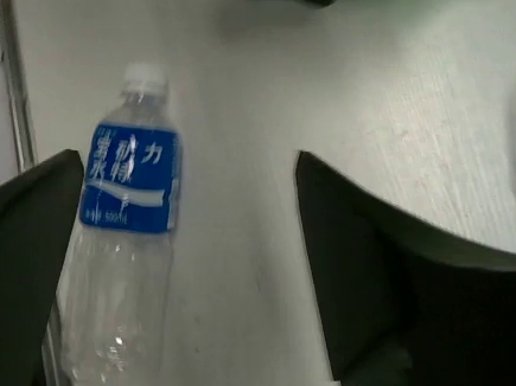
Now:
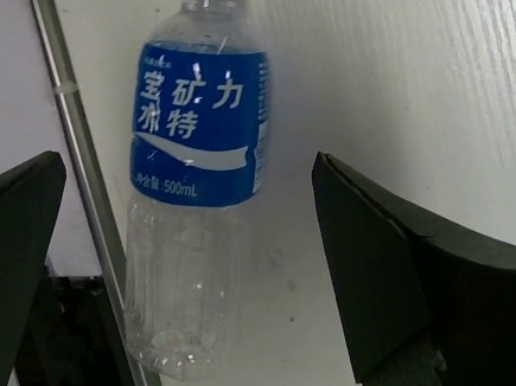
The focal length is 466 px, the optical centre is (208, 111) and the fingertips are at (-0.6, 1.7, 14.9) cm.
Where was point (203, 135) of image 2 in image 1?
[135, 180]
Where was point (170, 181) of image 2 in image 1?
[109, 213]
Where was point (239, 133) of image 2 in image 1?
[158, 181]
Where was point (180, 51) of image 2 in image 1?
[122, 126]
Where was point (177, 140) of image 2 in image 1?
[117, 183]
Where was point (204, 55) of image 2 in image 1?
[138, 129]
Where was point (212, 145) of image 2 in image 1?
[141, 185]
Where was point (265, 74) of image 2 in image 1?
[176, 147]
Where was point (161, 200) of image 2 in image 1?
[102, 226]
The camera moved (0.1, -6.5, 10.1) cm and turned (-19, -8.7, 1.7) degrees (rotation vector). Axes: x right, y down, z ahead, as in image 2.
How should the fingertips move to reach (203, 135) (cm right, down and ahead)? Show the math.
Same point in image 1: (135, 180)
Lens distortion: small
Without the rotation = (135, 180) rotated by (19, 8.7, -1.7) degrees = (207, 25)
Disparity in y = 25 - 135 = -110 px
Pixels from centre = 25 - 111 = -86 px
Depth = (focal length * move down - pixels from centre * move ahead) / disparity = (466 * (-6.5) - (-86) * 10.1) / (-110) = (-3029 - (-868.6)) / (-110) = -2160.4 / (-110) = 19.6 cm
Right of the camera = (x - centre x) * depth / focal length = (203 - 208) * 19.6 / 466 = -0.2 cm
Down from the camera = (y - centre y) * depth / focal length = (135 - 111) * 19.6 / 466 = 1.0 cm
From the fingertips = (right, down, depth) - fingertips = (-0.2, 1.0, 19.6) - (-0.6, 1.7, 14.9) = (0.4, -0.7, 4.7) cm
Is that point where the fingertips would close? no
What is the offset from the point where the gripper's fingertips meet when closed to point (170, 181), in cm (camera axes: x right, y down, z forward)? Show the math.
Same point in image 1: (109, 213)
Lens distortion: small
Without the rotation = (109, 213) rotated by (19, 8.7, -1.7) degrees = (184, 58)
Disparity in y = 58 - 181 = -123 px
Pixels from centre = 58 - 111 = -53 px
Depth = (focal length * move down - pixels from centre * move ahead) / disparity = (466 * (-6.5) - (-53) * 10.1) / (-123) = (-3029 - (-535.3)) / (-123) = -2493.7 / (-123) = 20.3 cm
Right of the camera = (x - centre x) * depth / focal length = (170 - 208) * 20.3 / 466 = -1.7 cm
Down from the camera = (y - centre y) * depth / focal length = (181 - 111) * 20.3 / 466 = 3.0 cm
From the fingertips = (right, down, depth) - fingertips = (-1.7, 3.0, 20.3) - (-0.6, 1.7, 14.9) = (-1.1, 1.3, 5.4) cm
Is that point where the fingertips would close? no
